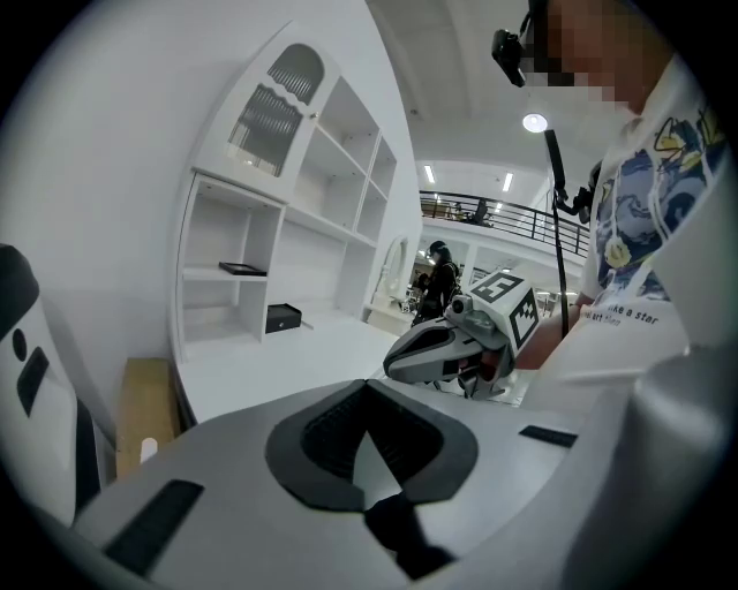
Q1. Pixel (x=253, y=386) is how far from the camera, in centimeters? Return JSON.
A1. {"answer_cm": 35.7}

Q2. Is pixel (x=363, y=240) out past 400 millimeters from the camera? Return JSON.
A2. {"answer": true}

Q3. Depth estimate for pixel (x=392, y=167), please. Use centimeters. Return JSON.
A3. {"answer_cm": 96.3}

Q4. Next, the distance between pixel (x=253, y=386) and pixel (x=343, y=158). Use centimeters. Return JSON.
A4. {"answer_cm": 87.9}

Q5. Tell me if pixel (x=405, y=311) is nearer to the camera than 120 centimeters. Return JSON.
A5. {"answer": false}

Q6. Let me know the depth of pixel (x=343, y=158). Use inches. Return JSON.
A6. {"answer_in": 24.9}

